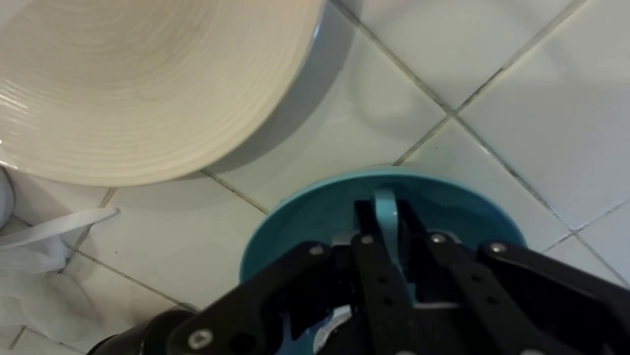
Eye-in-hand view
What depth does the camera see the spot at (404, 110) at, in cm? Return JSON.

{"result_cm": 17.7}

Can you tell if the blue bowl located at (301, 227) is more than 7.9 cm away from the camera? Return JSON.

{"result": true}

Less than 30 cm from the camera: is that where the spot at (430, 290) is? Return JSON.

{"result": true}

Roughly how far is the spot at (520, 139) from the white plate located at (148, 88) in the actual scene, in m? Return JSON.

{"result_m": 0.182}

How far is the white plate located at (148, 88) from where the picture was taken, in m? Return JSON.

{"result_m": 0.167}

